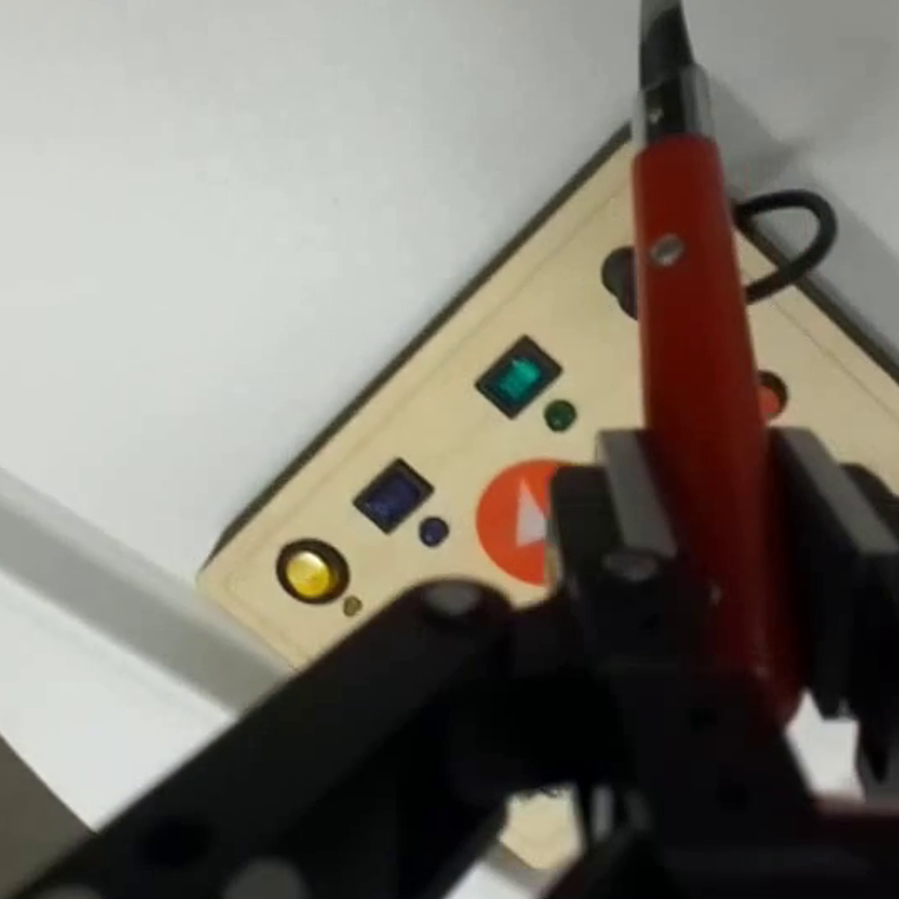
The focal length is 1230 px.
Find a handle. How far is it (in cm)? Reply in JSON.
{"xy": [711, 453], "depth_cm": 15.7}
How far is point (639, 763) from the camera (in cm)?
9.4
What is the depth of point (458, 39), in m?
0.336
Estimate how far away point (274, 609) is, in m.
0.389
